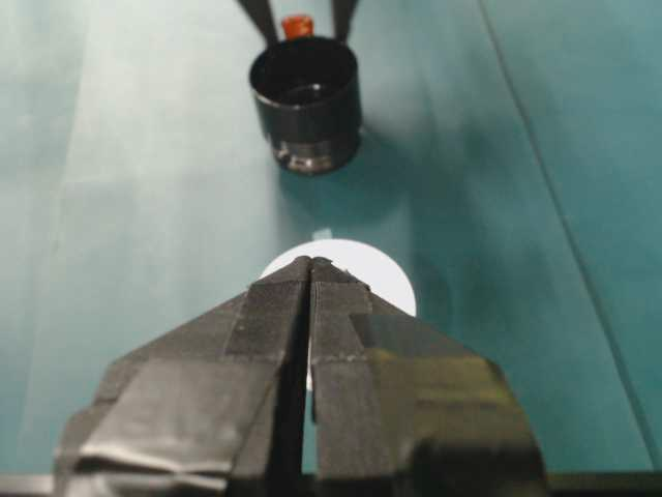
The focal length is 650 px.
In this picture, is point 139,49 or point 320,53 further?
point 139,49

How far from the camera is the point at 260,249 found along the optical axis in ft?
1.374

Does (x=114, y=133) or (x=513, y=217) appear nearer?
(x=513, y=217)

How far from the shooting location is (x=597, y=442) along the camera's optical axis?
33.1cm

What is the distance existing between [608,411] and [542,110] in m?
0.228

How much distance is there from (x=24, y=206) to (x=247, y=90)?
0.613ft

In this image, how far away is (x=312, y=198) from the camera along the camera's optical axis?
438mm

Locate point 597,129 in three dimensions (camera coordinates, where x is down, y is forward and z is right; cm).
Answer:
(-10.4, 44.8, 17.6)

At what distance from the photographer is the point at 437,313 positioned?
0.381m

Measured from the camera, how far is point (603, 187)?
0.420 metres

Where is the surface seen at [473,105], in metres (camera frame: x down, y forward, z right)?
(-0.127, 0.472, 0.094)

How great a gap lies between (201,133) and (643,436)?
0.358 meters

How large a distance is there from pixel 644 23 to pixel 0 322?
1.704 feet

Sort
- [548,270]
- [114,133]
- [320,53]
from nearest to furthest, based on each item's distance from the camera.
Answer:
1. [548,270]
2. [320,53]
3. [114,133]

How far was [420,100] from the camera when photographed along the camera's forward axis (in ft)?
1.573

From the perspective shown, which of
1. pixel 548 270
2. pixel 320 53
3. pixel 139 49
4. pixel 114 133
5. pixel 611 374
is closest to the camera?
pixel 611 374

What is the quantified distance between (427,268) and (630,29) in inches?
10.92

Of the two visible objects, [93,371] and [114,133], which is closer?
[93,371]

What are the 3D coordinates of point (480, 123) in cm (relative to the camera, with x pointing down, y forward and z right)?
(-11.1, 46.2, 9.7)

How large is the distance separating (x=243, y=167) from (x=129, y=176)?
84 mm

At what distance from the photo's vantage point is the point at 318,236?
0.420m

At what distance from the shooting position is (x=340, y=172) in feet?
1.473

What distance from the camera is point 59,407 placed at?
1.216ft
